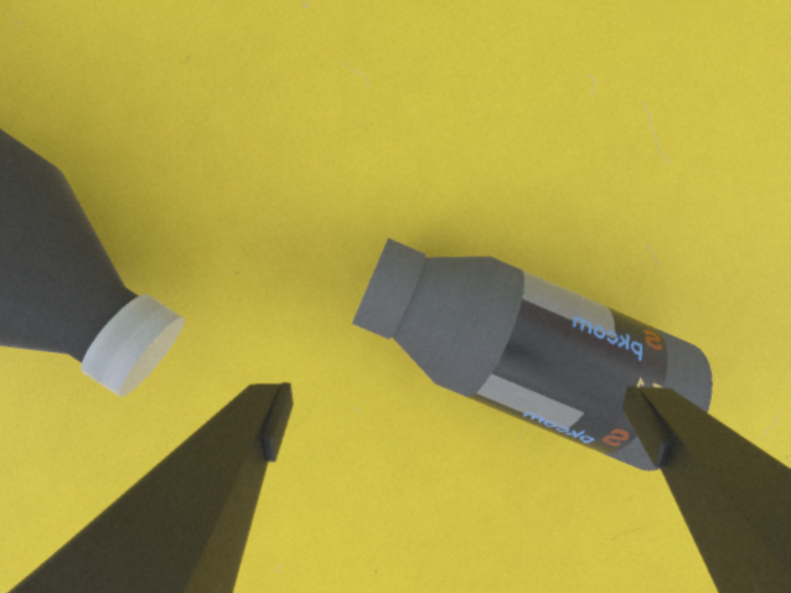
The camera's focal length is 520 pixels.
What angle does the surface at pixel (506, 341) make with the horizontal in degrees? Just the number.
9
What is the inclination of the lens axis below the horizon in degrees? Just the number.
77
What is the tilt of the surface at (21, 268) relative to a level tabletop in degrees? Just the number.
41
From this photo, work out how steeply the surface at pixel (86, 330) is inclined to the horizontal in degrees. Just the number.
12
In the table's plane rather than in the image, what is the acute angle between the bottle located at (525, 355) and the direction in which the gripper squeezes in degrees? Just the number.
23
